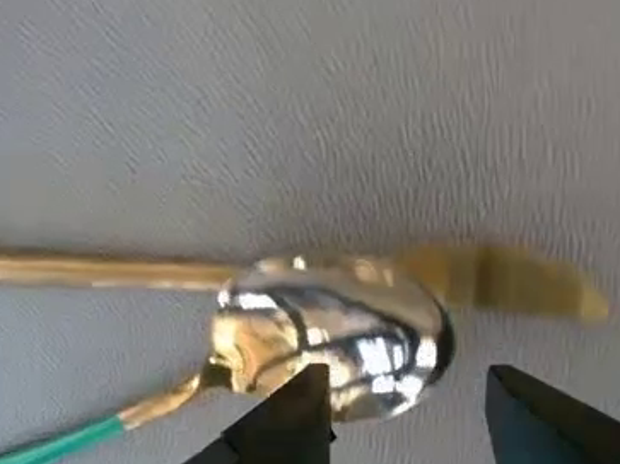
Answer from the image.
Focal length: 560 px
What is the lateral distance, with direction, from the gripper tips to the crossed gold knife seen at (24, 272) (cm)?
left: 10.3
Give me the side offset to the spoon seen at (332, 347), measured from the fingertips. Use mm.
left: 18
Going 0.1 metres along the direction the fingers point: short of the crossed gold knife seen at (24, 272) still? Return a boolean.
false
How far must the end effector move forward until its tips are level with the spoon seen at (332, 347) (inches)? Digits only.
0.9
